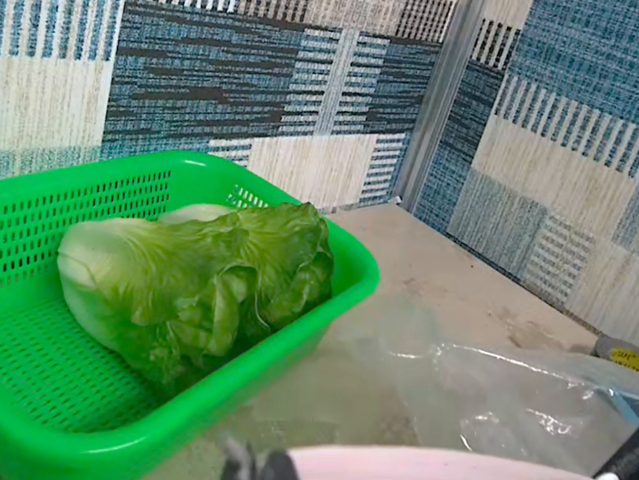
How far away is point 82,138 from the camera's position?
55.5cm

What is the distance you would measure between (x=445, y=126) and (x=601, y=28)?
25.9cm

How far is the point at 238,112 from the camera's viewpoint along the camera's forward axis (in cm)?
68.9

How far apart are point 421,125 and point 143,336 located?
0.639 meters

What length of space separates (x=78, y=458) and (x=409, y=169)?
0.768 m

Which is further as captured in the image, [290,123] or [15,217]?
[290,123]

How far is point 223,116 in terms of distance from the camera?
67.6cm

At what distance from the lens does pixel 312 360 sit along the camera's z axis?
1.895ft

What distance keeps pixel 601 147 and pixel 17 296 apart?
715mm

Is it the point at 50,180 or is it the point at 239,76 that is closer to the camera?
the point at 50,180

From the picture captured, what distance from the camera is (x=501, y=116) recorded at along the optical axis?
0.892 m

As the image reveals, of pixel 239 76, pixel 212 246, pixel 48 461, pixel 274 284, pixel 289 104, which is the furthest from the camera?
pixel 289 104

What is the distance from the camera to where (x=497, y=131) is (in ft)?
2.957

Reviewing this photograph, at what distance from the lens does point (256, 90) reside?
0.692 m

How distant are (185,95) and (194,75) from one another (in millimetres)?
23

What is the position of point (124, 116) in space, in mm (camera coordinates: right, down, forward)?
(-199, -118, 578)

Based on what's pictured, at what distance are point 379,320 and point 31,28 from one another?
0.443 meters

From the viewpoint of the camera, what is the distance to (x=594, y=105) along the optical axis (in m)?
0.806

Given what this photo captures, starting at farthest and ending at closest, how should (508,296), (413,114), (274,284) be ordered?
(413,114)
(508,296)
(274,284)

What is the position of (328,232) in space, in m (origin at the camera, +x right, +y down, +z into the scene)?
(0.006, -0.011, 0.593)

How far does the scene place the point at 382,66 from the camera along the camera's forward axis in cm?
83.4

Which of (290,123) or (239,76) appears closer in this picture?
(239,76)

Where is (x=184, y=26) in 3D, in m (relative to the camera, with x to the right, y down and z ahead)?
(-0.140, -0.206, 0.578)
